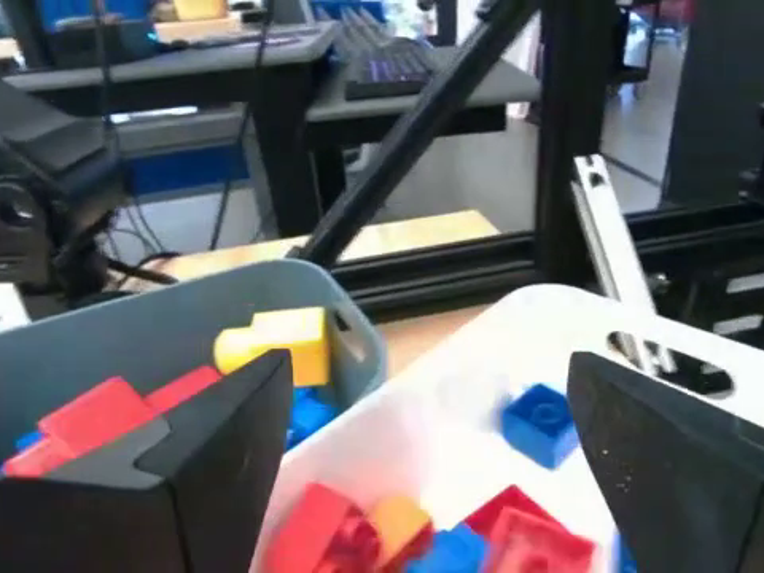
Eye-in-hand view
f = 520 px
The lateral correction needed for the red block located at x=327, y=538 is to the left.
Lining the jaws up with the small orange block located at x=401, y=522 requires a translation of 0.2in to the left and 3.8in down.
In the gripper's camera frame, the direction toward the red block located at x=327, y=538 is down.
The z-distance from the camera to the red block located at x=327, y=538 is 7.0in.
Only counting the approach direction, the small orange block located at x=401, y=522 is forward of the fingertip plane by 2.4in.
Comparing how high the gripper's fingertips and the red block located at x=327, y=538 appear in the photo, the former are higher.
